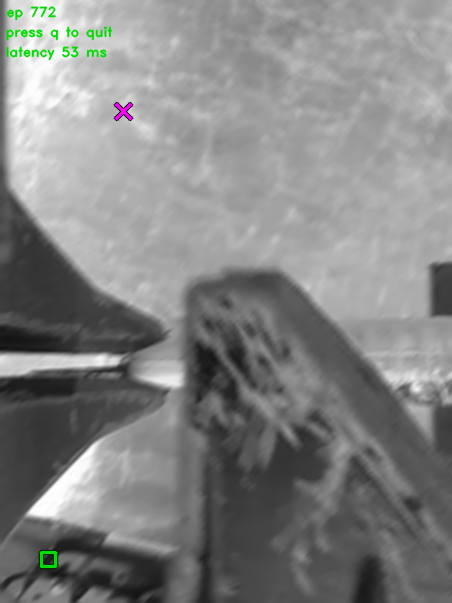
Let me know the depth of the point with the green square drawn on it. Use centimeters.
about 49.2 cm
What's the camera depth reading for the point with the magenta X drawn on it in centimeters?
about 31.4 cm
